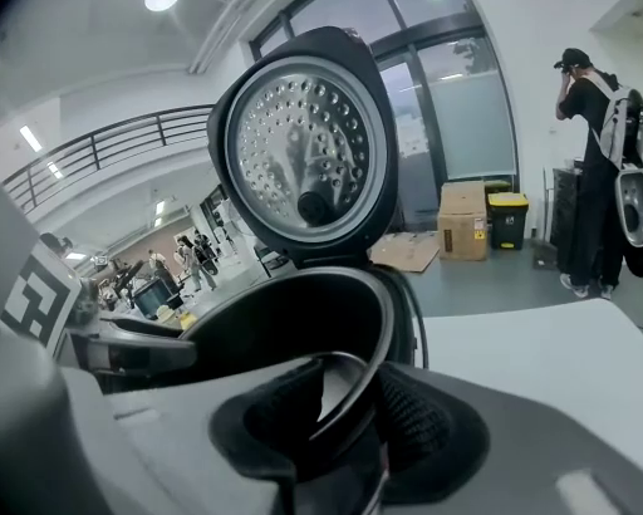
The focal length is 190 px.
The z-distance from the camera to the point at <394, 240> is 2527 millimeters.
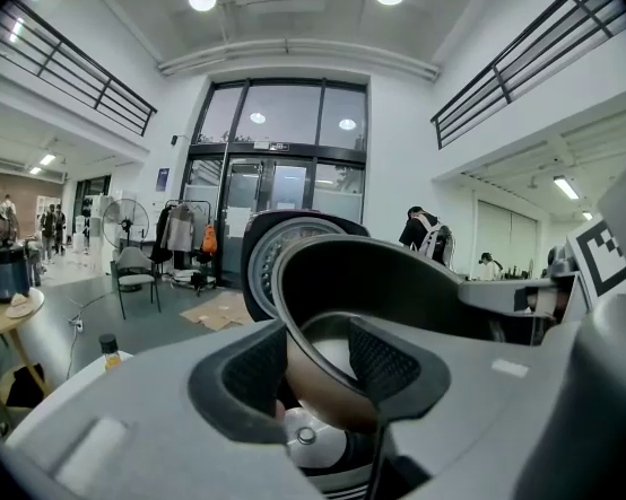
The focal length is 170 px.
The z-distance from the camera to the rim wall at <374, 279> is 192 millimeters.
